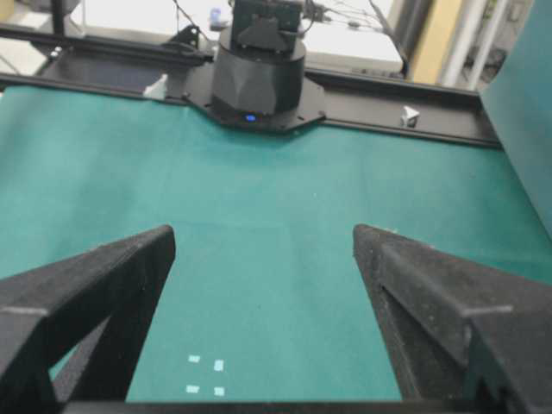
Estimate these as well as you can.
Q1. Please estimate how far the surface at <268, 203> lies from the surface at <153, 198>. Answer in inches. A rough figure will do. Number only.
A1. 5

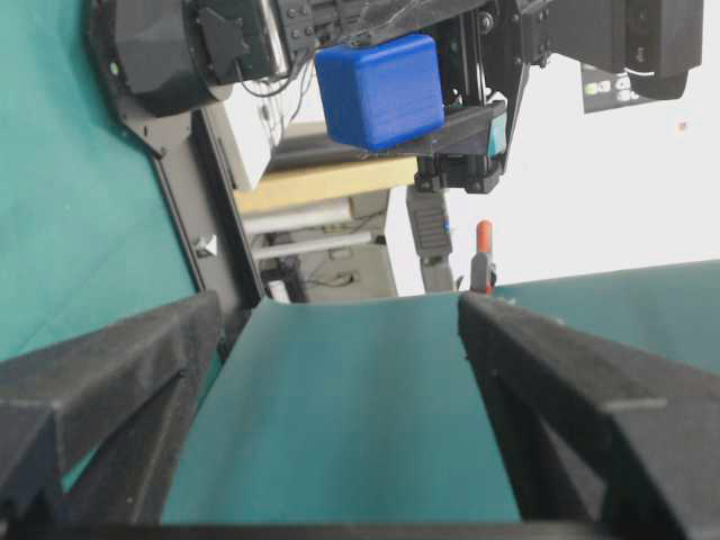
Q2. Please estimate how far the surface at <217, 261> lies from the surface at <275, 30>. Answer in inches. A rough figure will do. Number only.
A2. 11

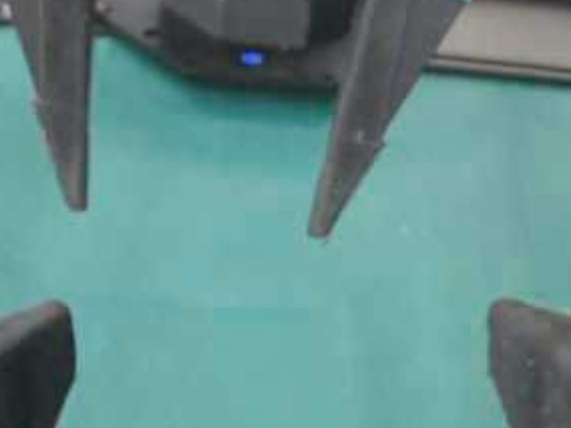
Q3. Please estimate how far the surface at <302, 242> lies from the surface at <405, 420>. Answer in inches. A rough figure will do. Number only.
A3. 5

